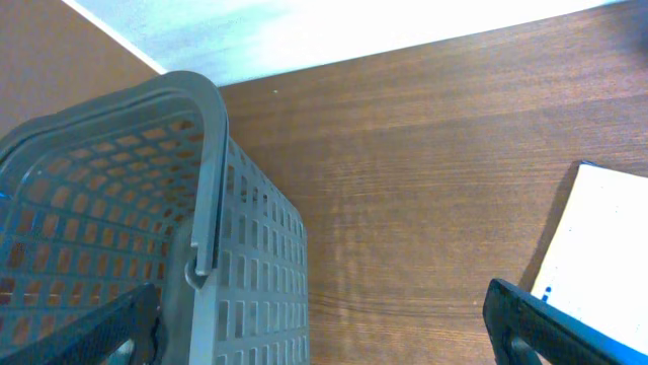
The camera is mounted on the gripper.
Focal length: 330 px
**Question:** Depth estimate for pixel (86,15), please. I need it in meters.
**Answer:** 0.547

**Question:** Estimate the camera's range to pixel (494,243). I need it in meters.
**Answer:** 0.407

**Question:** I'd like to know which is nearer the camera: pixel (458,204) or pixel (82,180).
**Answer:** pixel (82,180)

